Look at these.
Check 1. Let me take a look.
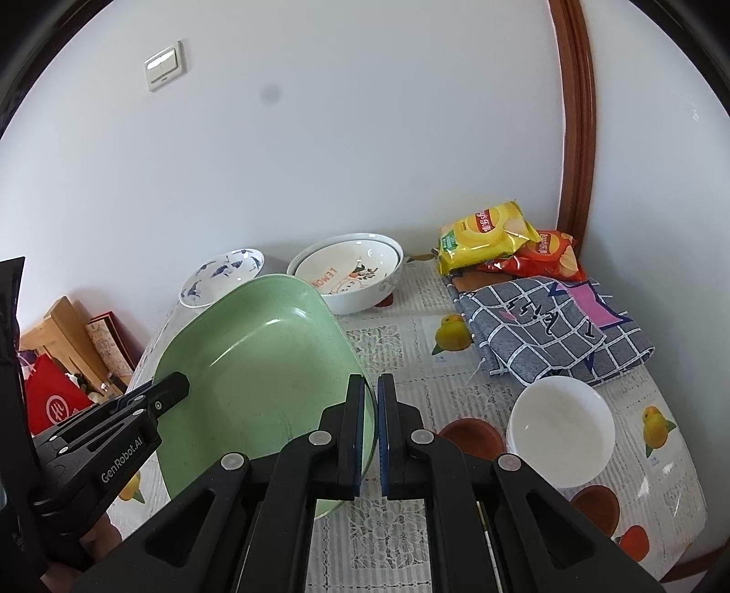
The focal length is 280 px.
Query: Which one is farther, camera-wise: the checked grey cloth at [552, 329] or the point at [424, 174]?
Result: The point at [424, 174].
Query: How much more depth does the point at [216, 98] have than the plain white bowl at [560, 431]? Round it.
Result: 11 cm.
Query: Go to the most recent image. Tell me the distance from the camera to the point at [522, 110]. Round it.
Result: 40 cm.
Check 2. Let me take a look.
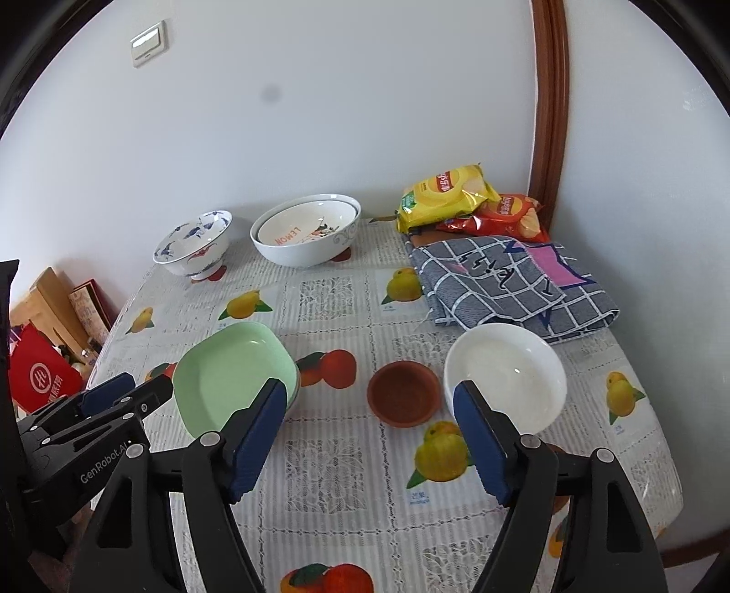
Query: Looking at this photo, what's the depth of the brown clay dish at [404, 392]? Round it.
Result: 27 cm.
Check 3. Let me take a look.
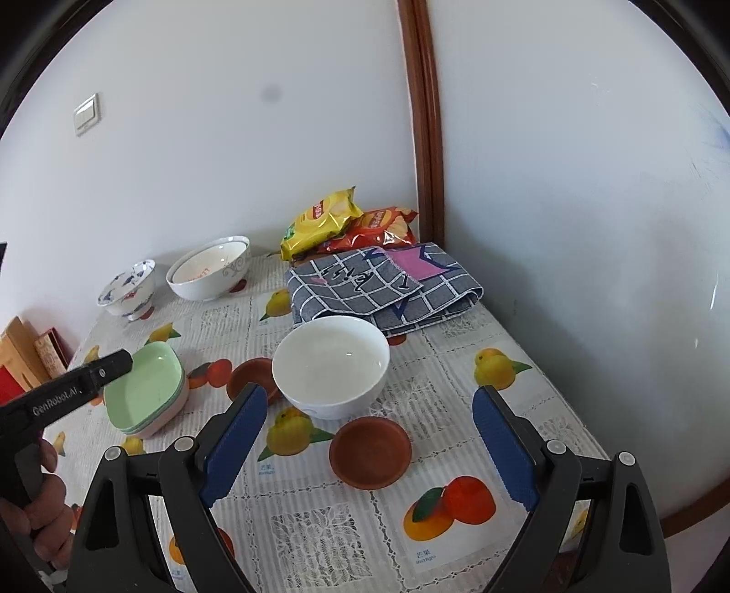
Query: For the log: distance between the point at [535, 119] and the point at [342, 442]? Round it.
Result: 50 cm.
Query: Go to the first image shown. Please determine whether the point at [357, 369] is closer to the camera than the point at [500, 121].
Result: Yes.
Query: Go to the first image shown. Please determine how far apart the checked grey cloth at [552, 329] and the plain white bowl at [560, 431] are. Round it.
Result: 15 cm.
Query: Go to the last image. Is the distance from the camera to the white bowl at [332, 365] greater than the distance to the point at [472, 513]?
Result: Yes.
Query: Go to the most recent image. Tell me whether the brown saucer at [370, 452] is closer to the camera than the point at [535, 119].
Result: Yes.
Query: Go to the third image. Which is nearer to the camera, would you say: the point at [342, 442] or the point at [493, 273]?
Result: The point at [342, 442].
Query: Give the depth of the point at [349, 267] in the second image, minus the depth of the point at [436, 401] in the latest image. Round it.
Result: 16 cm.
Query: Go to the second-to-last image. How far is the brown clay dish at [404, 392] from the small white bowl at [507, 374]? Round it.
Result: 11 cm.
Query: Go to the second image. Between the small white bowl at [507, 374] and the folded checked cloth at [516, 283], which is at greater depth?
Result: The folded checked cloth.
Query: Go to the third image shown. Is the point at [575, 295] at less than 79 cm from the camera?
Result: Yes.
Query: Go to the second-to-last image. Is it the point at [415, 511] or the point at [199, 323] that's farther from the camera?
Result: The point at [199, 323].
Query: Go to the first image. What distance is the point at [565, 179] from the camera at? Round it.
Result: 48 cm.
